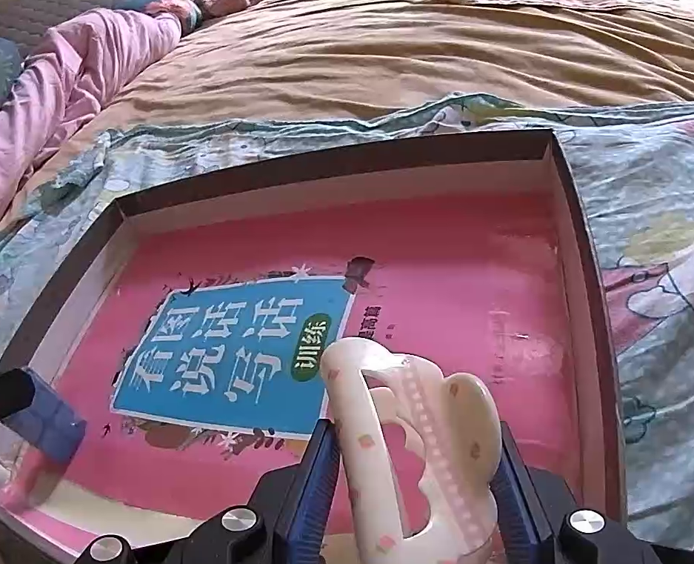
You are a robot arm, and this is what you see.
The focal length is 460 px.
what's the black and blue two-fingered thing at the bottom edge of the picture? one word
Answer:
Gripper
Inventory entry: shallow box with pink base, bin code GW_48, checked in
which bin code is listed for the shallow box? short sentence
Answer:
The bin code listed is GW_48.
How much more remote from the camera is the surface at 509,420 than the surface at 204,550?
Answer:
roughly 79 mm
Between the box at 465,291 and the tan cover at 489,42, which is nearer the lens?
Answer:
the box
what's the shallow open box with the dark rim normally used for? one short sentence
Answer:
It is used for holding or storing things.
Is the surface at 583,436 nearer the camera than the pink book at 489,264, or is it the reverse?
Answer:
the surface at 583,436
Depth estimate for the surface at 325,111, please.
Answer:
roughly 391 mm
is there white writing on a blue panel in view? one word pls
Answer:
Yes
